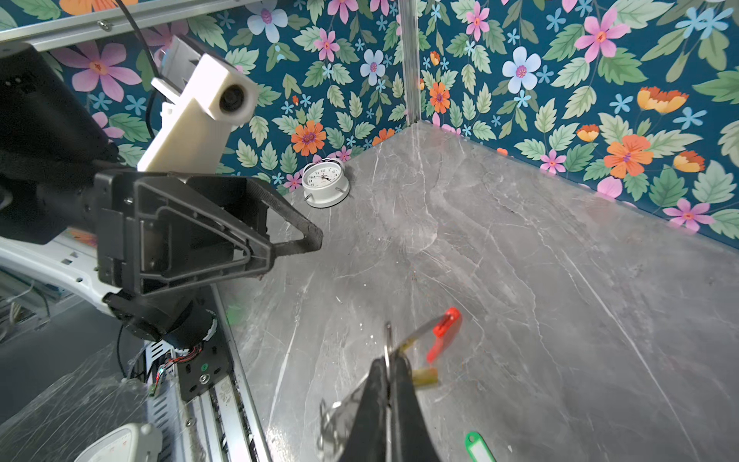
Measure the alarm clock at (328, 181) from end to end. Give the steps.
True size ≈ 10.4 cm
Opposite edges: (304, 189), (345, 176)
Size in the image = √((345 − 304)² + (189 − 176)²) = 43 px
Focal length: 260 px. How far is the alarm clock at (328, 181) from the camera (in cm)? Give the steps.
Depth = focal length × true size ÷ size in the image = 260 × 10.4 ÷ 43 = 62.9 cm
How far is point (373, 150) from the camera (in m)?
0.788
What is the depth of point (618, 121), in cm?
49.0
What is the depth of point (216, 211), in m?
0.149
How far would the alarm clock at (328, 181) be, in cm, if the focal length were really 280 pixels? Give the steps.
Depth = focal length × true size ÷ size in the image = 280 × 10.4 ÷ 43 = 67.7 cm
